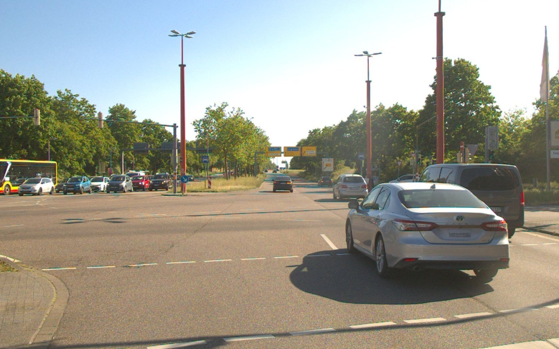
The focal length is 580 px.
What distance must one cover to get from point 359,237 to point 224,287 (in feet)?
12.4

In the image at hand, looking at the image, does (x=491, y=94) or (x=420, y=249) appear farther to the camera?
(x=491, y=94)

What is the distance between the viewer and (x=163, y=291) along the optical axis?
25.7 ft

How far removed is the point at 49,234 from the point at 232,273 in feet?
24.4

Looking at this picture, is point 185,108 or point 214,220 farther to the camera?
point 185,108

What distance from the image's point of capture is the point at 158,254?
1138cm

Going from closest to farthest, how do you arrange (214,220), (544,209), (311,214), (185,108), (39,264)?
1. (39,264)
2. (214,220)
3. (311,214)
4. (544,209)
5. (185,108)

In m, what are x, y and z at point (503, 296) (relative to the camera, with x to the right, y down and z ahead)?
(2.94, 1.53, 7.64)

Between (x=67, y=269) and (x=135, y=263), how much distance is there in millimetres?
1194

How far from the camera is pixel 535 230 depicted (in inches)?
665

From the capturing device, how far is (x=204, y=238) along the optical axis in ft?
46.1

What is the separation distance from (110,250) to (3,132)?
56.2 m

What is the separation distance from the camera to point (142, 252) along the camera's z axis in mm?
11692

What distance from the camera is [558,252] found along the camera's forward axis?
40.1ft

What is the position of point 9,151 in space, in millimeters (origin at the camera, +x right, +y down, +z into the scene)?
(-31361, -2590, 66620)

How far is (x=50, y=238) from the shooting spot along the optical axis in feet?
45.5

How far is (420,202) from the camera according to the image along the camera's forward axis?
8.32 metres

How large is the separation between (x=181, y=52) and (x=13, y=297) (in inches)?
1658

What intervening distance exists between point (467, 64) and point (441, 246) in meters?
63.0

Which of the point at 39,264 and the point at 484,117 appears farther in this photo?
the point at 484,117

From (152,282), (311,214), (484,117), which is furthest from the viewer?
(484,117)

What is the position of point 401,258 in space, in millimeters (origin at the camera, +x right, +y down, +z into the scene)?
(1724, 1129, 8162)

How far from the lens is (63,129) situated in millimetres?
75633
